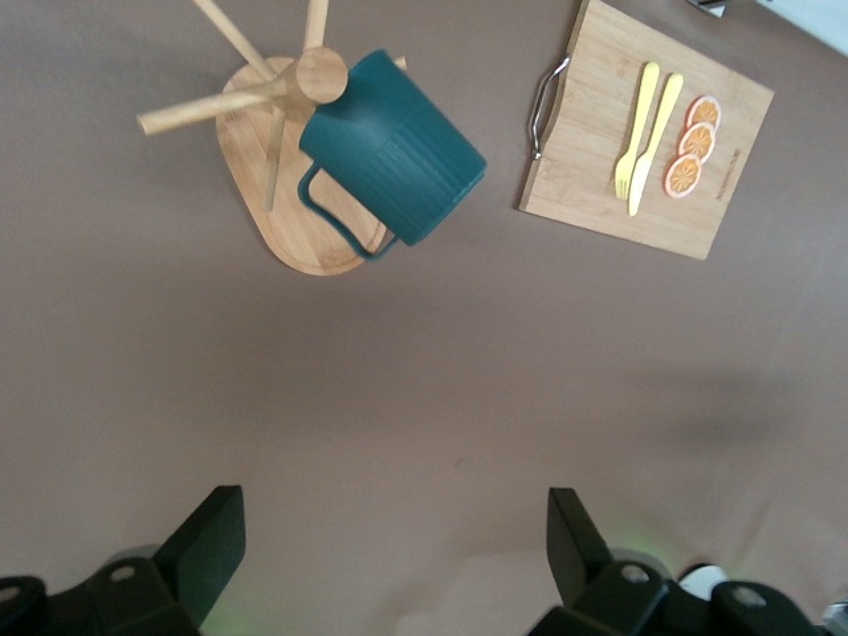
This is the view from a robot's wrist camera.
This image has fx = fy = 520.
Along the tool axis, the cup at (380, 139) sits beyond the tool tip by 14.9 cm.
Depth aside, aligning with the cup at (380, 139) needs a move of 1.8 cm left and 15.7 cm up.
